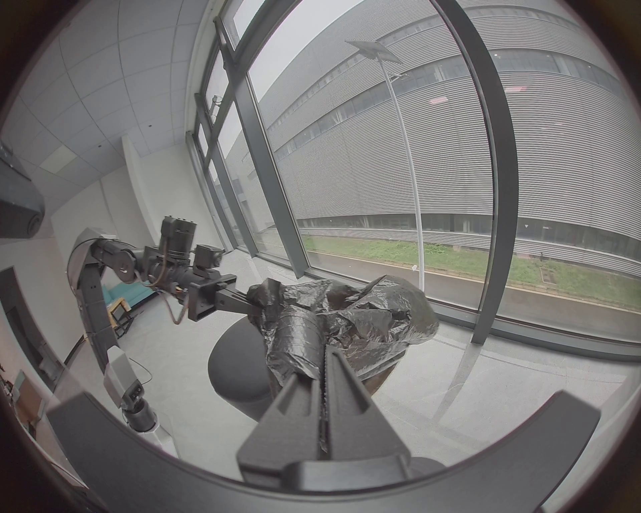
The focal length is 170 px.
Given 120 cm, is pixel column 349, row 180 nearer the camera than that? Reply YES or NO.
YES
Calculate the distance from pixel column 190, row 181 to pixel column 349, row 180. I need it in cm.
roughly 386.1 cm
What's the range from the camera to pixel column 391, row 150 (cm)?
roughly 61.5 cm
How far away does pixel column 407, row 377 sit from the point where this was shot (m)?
roughly 0.569 m
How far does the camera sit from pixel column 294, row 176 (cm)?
roughly 118.1 cm
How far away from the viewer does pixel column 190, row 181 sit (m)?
roughly 3.029 m
